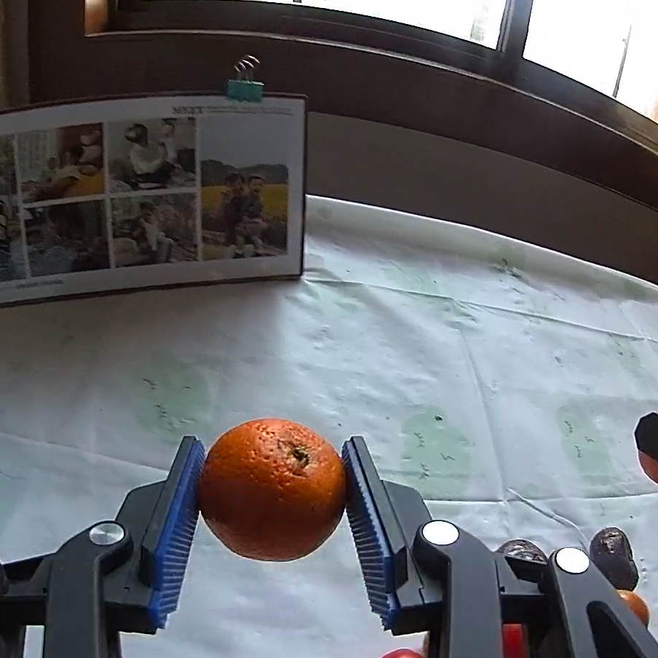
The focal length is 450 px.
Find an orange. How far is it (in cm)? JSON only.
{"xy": [272, 490], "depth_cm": 9.8}
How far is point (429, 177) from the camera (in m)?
0.650
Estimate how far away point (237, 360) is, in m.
0.277
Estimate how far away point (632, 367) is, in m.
0.315
